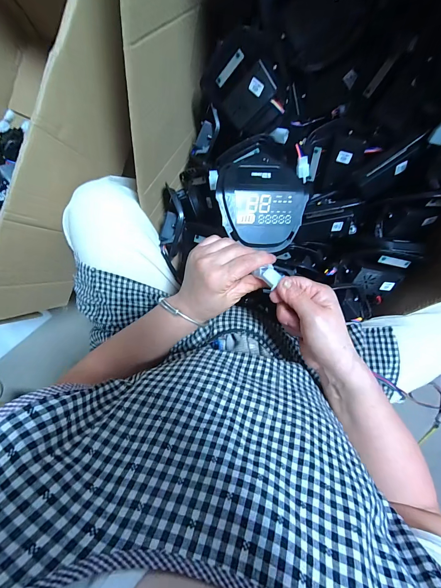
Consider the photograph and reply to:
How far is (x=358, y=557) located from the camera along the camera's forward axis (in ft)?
0.558

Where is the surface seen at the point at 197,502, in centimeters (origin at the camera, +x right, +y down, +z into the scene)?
(-1.5, 13.6, 17.8)

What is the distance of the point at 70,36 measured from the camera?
0.332 metres

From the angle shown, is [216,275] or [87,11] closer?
[216,275]

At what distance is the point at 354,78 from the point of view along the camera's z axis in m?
0.408

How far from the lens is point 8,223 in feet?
1.182

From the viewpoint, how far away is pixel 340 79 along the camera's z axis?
0.417 metres

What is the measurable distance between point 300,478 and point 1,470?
198 mm

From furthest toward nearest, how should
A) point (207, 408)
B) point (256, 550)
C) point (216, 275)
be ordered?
point (216, 275) → point (207, 408) → point (256, 550)

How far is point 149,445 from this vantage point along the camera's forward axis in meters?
0.205

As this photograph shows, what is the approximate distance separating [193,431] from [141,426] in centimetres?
4.2

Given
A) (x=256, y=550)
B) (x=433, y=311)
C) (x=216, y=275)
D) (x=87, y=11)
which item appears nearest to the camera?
(x=256, y=550)

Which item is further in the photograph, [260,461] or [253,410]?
[253,410]

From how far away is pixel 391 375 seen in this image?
0.429 meters

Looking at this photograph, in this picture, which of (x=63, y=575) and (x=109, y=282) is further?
(x=109, y=282)

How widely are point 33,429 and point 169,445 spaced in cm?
9.2

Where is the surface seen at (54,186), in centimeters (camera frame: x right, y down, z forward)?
(-24.1, -15.6, 39.7)

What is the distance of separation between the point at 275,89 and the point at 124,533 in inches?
20.31

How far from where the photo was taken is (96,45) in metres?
0.370

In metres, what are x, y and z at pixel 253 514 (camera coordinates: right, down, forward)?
(0.021, 0.140, 0.175)

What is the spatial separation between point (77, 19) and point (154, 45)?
0.378 feet

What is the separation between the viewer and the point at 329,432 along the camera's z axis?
0.825 ft

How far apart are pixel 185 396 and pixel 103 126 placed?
1.451 ft
